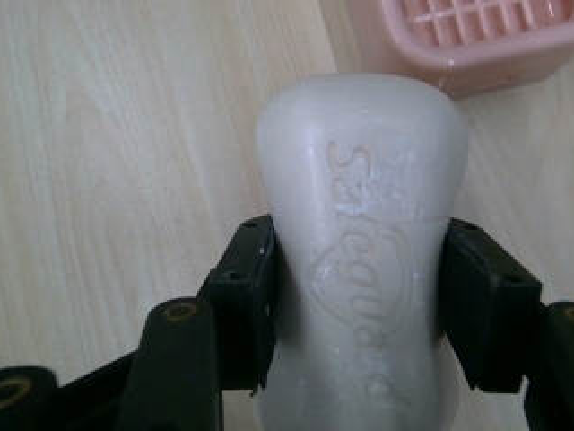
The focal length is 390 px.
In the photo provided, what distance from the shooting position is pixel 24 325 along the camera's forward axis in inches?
6.21

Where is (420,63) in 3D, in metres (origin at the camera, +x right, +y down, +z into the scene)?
(0.044, -0.050, 0.125)

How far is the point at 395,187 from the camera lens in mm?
73

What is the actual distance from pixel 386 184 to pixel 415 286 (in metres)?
0.021

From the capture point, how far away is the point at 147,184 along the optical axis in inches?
6.21

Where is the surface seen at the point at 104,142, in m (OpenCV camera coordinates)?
(-0.071, -0.029, 0.159)

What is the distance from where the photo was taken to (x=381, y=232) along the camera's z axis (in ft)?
0.240

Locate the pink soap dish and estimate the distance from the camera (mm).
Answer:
(483, 42), 123 mm

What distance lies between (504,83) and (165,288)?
0.156 m

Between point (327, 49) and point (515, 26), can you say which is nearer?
point (515, 26)

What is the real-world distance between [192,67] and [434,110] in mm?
113

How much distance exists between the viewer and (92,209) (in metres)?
0.158

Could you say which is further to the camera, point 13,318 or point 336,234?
point 13,318

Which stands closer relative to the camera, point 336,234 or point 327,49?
point 336,234

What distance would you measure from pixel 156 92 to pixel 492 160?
0.138 meters

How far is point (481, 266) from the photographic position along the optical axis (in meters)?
0.069

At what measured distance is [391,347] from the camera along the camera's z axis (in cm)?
7.2

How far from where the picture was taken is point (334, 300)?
0.073 m
